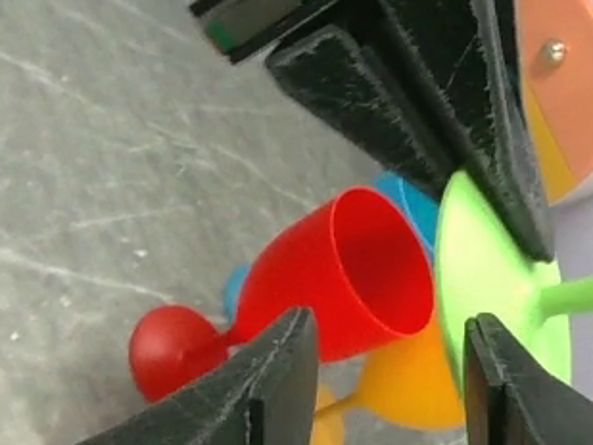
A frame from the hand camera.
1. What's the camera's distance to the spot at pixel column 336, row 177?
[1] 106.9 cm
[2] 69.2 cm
2
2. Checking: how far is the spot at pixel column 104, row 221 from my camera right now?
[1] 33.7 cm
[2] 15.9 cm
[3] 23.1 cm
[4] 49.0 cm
4
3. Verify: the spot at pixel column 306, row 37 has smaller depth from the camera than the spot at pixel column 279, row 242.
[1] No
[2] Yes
2
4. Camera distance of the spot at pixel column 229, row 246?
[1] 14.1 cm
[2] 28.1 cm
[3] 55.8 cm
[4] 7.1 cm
3
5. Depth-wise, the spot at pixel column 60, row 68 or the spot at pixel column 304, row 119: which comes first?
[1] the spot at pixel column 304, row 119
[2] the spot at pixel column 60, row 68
2
